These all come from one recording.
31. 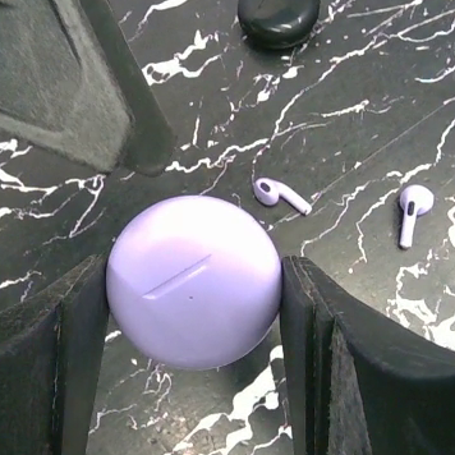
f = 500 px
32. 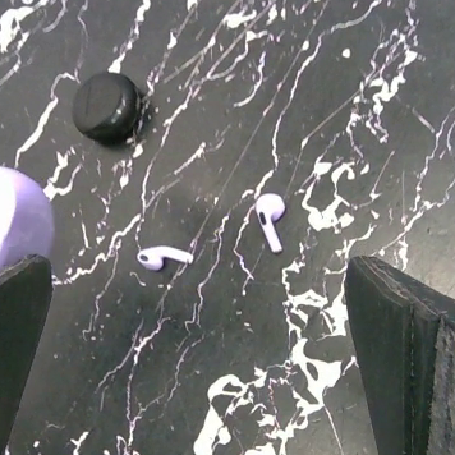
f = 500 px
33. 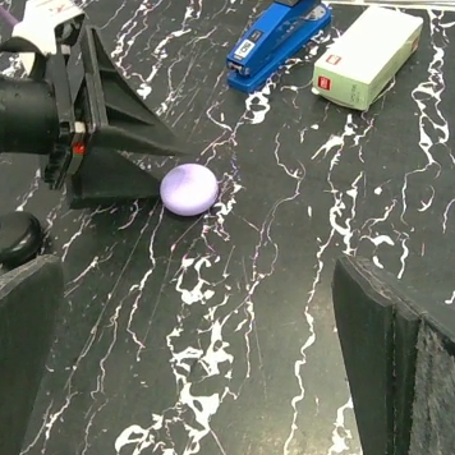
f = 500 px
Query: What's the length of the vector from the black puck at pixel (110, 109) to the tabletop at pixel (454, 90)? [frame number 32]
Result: The distance is about 0.209 meters.
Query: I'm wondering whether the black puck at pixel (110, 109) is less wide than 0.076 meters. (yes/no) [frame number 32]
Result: yes
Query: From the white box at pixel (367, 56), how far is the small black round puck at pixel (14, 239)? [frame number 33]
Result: About 0.349 meters apart.
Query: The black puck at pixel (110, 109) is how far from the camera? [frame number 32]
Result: Depth: 0.331 meters.
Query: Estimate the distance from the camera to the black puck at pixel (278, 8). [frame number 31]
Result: It's 0.291 meters away.
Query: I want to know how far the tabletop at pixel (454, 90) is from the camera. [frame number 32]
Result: Around 0.275 meters.
